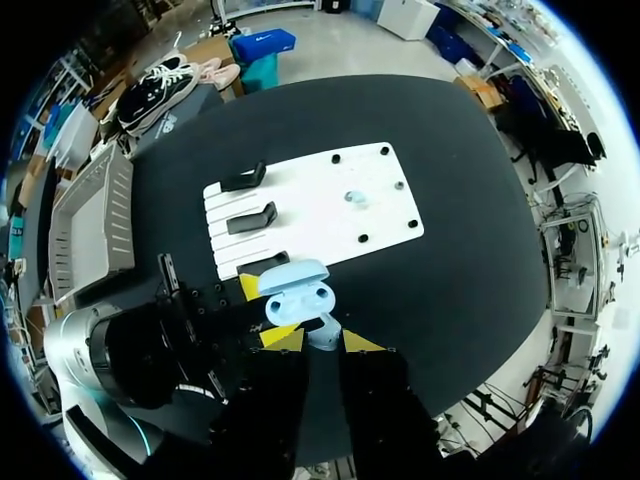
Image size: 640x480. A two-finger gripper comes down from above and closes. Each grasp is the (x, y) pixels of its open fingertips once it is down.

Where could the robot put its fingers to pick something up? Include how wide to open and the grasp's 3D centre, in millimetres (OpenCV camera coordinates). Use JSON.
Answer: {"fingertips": [[251, 208], [258, 238]], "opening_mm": 42, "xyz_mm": [-90, -36, 263]}

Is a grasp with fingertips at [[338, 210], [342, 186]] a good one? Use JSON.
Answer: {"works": false, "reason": "slips"}

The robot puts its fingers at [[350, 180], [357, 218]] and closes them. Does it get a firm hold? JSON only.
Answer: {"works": true}

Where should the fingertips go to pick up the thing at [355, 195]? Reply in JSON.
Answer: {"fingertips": [[353, 187], [354, 211]]}

